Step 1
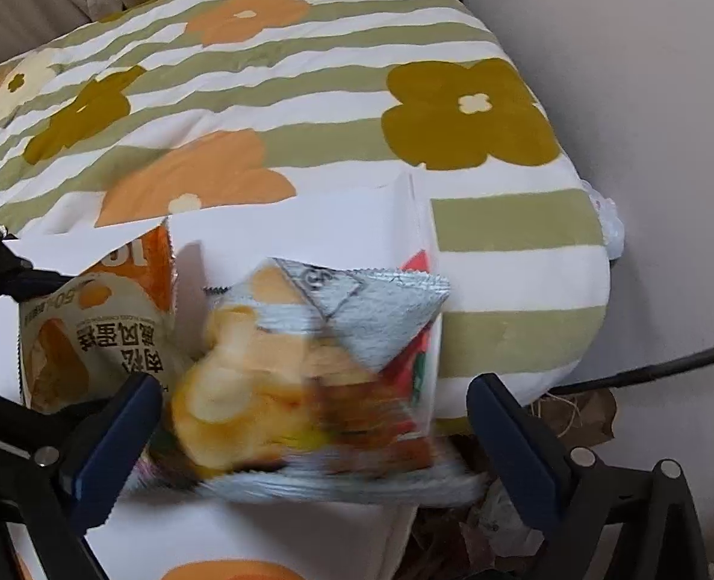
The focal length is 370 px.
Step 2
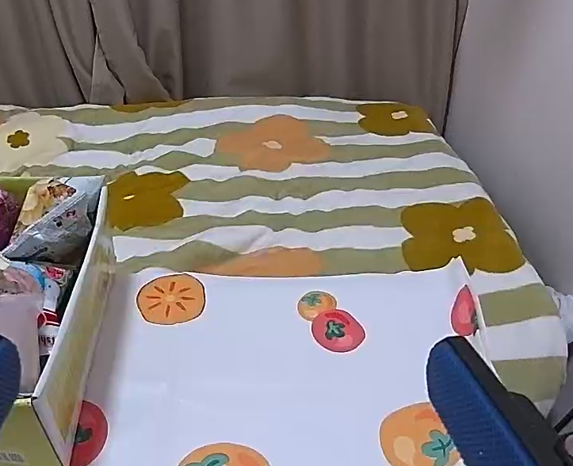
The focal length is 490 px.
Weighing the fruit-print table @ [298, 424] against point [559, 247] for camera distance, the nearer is the fruit-print table @ [298, 424].
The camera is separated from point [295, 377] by 47.1 cm.
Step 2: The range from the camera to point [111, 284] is 54.1 cm.
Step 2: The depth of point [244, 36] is 143.3 cm.
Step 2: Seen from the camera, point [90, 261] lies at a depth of 42.7 cm.
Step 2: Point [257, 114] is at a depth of 134.0 cm.
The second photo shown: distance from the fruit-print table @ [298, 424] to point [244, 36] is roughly 128.7 cm
